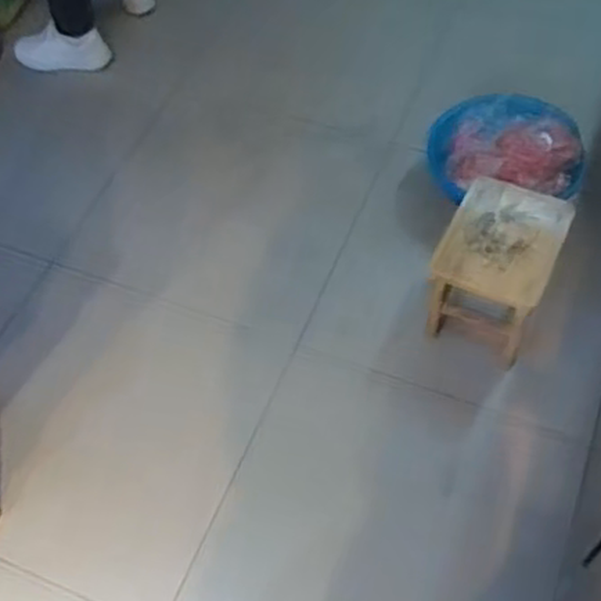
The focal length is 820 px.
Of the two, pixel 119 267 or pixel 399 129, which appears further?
pixel 399 129

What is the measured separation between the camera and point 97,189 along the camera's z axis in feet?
6.454

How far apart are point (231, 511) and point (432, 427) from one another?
16.44 inches

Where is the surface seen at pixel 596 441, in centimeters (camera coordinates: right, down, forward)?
(51.1, 24.3, 140.6)

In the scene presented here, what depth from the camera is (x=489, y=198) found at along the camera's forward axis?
159.7cm

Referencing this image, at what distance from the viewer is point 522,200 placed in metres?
1.573

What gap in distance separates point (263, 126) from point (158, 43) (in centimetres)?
41.0

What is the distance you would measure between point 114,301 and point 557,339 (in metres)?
0.943

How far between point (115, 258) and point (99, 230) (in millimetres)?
92

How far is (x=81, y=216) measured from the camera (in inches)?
74.85

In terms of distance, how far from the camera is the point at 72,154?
2.029 m

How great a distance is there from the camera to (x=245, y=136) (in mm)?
2076

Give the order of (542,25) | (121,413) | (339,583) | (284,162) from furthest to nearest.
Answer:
(542,25) > (284,162) > (121,413) > (339,583)

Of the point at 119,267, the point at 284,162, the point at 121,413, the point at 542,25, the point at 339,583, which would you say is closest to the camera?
the point at 339,583

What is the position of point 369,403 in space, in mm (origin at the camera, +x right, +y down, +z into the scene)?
(136, 204, 1614)

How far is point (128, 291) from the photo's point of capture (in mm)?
1793

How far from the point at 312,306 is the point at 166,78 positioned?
0.825 meters

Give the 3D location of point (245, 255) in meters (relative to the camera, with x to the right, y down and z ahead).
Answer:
(-0.124, -0.102, 1.849)

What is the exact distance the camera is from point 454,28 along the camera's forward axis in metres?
2.297

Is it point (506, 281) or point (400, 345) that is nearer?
point (506, 281)

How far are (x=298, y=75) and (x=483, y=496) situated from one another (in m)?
1.277

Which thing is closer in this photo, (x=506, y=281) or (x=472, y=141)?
(x=506, y=281)

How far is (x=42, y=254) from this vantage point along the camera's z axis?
1804 millimetres
